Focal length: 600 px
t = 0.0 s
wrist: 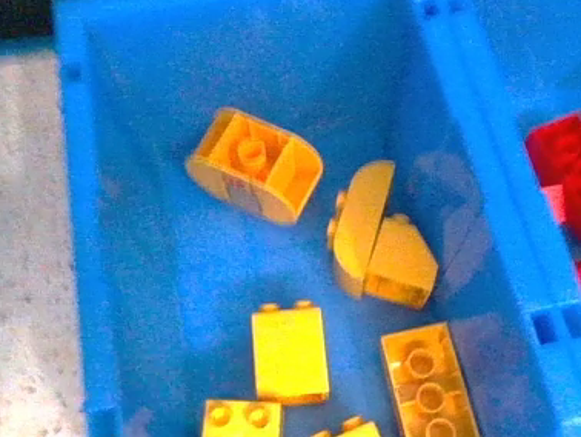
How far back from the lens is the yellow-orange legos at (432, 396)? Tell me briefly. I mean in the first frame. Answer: Around 26.1 centimeters.
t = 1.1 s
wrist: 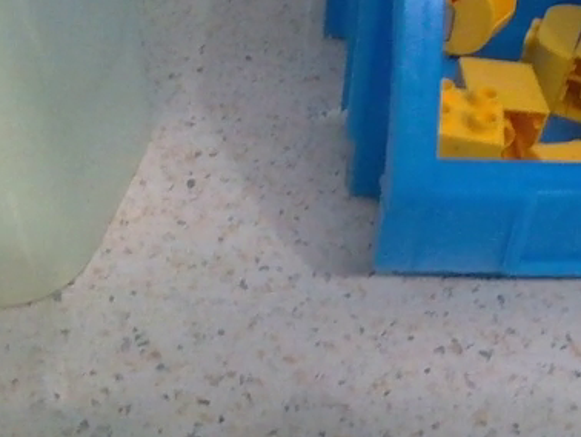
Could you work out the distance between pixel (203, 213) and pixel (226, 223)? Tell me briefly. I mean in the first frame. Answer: Just about 1.4 centimeters.
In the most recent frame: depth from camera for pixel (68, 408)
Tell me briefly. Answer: Roughly 16.9 centimeters from the viewpoint.
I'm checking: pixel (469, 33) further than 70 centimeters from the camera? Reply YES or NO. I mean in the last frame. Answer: NO.
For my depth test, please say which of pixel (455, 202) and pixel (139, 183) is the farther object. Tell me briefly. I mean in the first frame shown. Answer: The farther one is pixel (139, 183).
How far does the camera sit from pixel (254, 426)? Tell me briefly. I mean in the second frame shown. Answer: 16.6 centimeters from the camera.
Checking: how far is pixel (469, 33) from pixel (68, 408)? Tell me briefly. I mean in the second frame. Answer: 25.6 centimeters or so.
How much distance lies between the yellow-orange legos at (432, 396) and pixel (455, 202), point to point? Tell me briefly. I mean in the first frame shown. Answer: It's about 9.0 centimeters.
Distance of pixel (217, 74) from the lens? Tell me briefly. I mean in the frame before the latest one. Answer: It's about 28.0 centimeters away.
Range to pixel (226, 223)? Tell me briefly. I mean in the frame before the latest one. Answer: Maybe 32.7 centimeters.
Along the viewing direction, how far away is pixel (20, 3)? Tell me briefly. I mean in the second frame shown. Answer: 14.8 centimeters or so.
